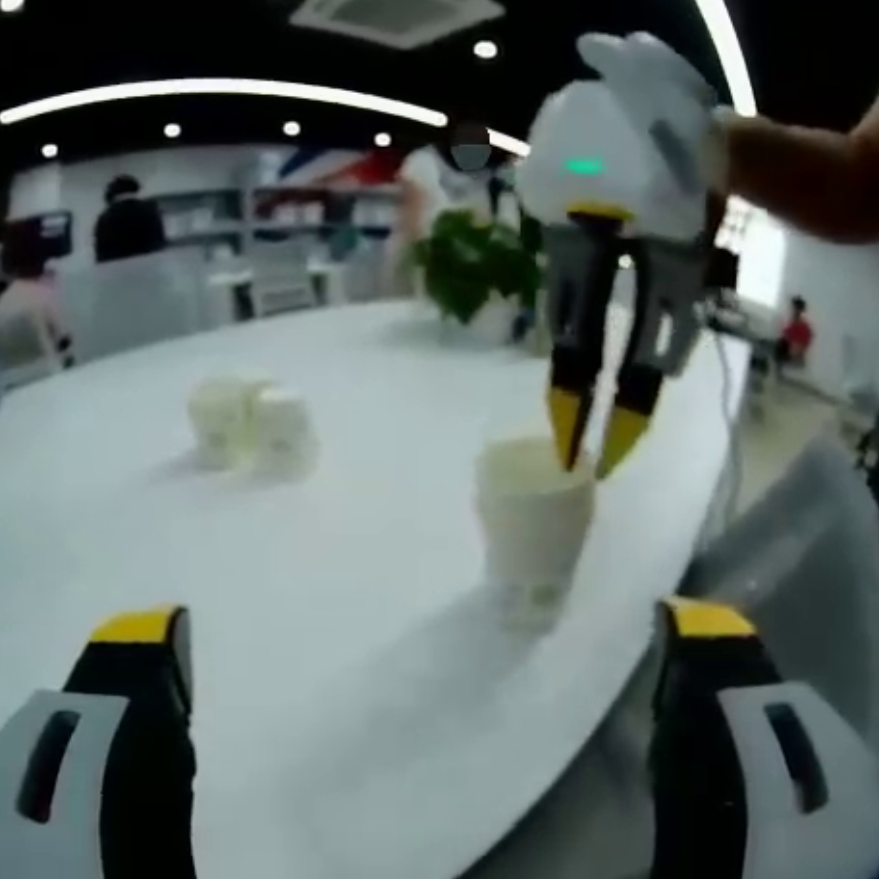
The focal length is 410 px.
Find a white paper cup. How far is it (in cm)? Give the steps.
Pixel: (282, 419)
Opposite edges: (282, 389), (286, 476)
Size in pixels = √((286 - 282)² + (476 - 389)²) = 87 px
Real size ≈ 8.8 cm
Distance = focal length · real size / size in pixels = 410 · 8.8 / 87 = 41.5 cm
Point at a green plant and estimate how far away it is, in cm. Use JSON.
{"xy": [471, 259], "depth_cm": 73.6}
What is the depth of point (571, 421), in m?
0.197
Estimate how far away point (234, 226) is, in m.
4.342
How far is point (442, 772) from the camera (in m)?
0.159
